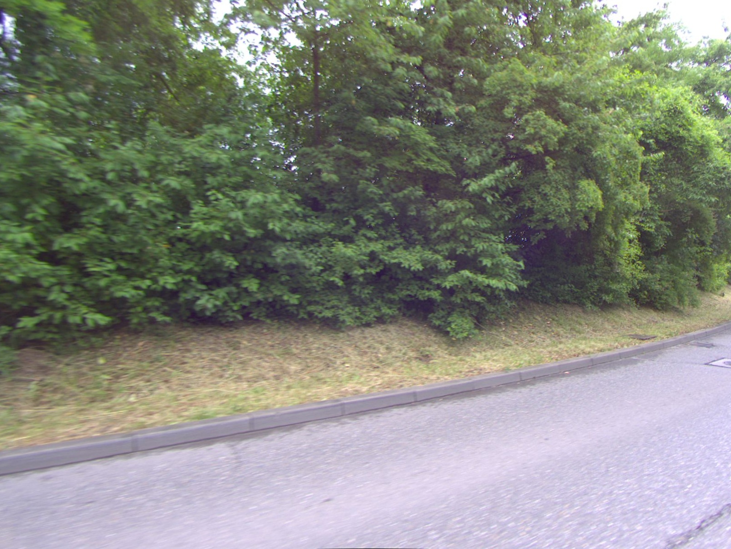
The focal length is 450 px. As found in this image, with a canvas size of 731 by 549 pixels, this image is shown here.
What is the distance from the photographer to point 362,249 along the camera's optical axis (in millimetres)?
7511

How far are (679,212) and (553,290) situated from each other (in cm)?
495

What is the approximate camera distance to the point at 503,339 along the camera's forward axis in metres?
8.74

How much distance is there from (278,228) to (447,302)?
3732 millimetres

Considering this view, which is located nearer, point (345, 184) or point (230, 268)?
point (230, 268)

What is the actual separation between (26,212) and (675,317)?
50.0 ft

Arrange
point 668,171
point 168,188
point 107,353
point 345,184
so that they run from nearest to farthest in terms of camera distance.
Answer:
point 107,353, point 168,188, point 345,184, point 668,171

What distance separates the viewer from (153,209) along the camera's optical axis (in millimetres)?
5888

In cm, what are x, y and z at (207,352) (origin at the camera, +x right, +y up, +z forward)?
(-215, -102, 617)

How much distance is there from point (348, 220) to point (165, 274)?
2.94 m

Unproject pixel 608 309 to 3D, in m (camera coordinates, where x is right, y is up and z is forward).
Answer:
(6.91, -0.94, 12.65)

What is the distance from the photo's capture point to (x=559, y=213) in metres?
8.83

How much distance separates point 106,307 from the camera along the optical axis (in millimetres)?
6048

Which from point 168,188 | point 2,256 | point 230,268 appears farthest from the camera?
point 230,268

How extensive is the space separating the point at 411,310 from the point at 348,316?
176 centimetres

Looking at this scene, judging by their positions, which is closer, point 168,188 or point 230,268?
point 168,188

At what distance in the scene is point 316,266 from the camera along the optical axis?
664cm

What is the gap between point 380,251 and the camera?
778 cm

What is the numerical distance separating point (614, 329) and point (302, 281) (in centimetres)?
780

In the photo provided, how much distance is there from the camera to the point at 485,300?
9.20 metres

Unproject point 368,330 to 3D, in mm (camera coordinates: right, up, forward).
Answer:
(64, -920, 7763)

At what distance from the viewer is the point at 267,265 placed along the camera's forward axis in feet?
25.4

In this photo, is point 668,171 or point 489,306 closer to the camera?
point 489,306
